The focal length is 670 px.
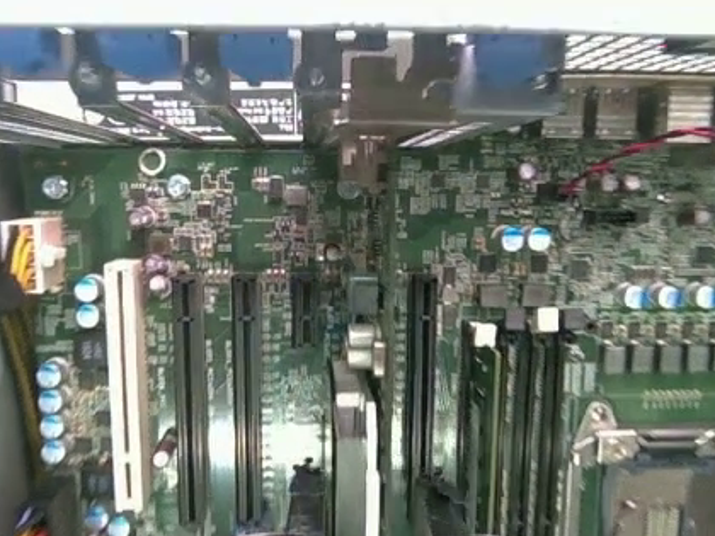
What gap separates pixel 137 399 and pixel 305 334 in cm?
6.1

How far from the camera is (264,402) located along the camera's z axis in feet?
0.779

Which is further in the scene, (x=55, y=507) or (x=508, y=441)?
(x=508, y=441)

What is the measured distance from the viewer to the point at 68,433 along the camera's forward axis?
23.2cm

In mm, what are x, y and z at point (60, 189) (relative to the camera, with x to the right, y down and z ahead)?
(-100, -26, 223)

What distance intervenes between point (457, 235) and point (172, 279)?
0.099m

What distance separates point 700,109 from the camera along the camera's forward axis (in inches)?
8.27

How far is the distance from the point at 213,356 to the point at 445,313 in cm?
8.3

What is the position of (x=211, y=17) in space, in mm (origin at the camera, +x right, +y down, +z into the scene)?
(-17, -30, 79)

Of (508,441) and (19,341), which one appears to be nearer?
(19,341)

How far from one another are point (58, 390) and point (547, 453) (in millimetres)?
176

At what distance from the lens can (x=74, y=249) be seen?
0.227m

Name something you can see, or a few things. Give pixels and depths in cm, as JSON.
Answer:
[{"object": "motherboard", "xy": [307, 237], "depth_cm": 23.3}, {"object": "gpu", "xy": [354, 467], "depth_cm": 15.7}]

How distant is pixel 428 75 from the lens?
12.1 cm

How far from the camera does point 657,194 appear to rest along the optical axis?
24.1 centimetres

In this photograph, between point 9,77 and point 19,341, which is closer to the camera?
point 9,77

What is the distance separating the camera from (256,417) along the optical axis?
9.35 inches

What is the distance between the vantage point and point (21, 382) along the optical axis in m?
0.226
